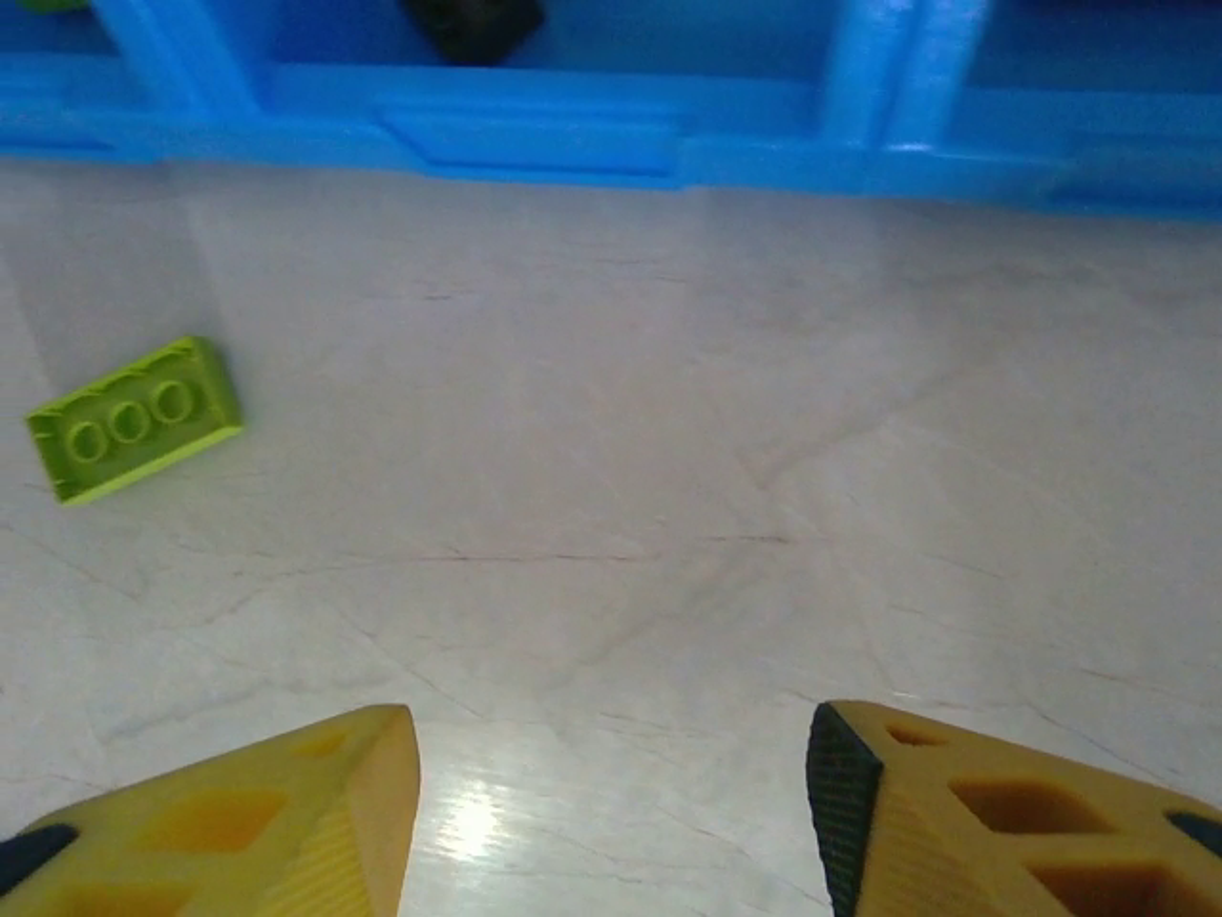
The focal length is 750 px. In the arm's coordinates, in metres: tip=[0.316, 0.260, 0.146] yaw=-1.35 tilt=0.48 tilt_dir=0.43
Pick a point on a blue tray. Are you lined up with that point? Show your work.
Blue tray: pixel (1033, 104)
Where the gripper would land: (661, 581)
Offset right in the picture ≈ 0.081 m
Offset up in the picture ≈ 0.108 m
Picture right, in the arm's axes = (cos(yaw), sin(yaw)) = (cos(-1.35), sin(-1.35)) = (0.219, -0.976)
Picture up, in the arm's axes = (-sin(yaw), cos(yaw)) = (0.976, 0.219)
Move = offset right * picture right + offset up * picture up = 0.081 * (0.219, -0.976) + 0.108 * (0.976, 0.219) = (0.123, -0.055) m
Goal = tip + move = (0.316, 0.260) + (0.123, -0.055) = (0.439, 0.205) m
Distance to move = sqrt(0.123^2 + (-0.055)^2) = 0.135 m
Lined up (within 0.02 m)? 0.135 >= 0.02, so no
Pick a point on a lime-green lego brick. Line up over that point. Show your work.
Lime-green lego brick: pixel (167, 405)
Where the gripper would land: (661, 581)
Offset right in the picture ≈ -0.152 m
Offset up in the picture ≈ 0.056 m
Picture right, in the arm's axes = (cos(yaw), sin(yaw)) = (cos(-1.35), sin(-1.35)) = (0.219, -0.976)
Picture up, in the arm's axes = (-sin(yaw), cos(yaw)) = (0.976, 0.219)
Move = offset right * picture right + offset up * picture up = -0.152 * (0.219, -0.976) + 0.056 * (0.976, 0.219) = (0.021, 0.161) m
Goal = tip + move = (0.316, 0.260) + (0.021, 0.161) = (0.337, 0.421) m
Distance to move = sqrt(0.021^2 + 0.161^2) = 0.162 m
Already lined up (within 0.02 m)? 0.162 >= 0.02, so no
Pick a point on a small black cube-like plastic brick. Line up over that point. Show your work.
Small black cube-like plastic brick: pixel (478, 33)
Where the gripper would land: (661, 581)
Offset right in the picture ≈ -0.046 m
Offset up in the picture ≈ 0.154 m
Picture right, in the arm's axes = (cos(yaw), sin(yaw)) = (cos(-1.35), sin(-1.35)) = (0.219, -0.976)
Picture up, in the arm's axes = (-sin(yaw), cos(yaw)) = (0.976, 0.219)
Move = offset right * picture right + offset up * picture up = -0.046 * (0.219, -0.976) + 0.154 * (0.976, 0.219) = (0.140, 0.079) m
Goal = tip + move = (0.316, 0.260) + (0.140, 0.079) = (0.456, 0.339) m
Distance to move = sqrt(0.140^2 + 0.079^2) = 0.161 m
Already lined up (within 0.02 m)? 0.161 >= 0.02, so no
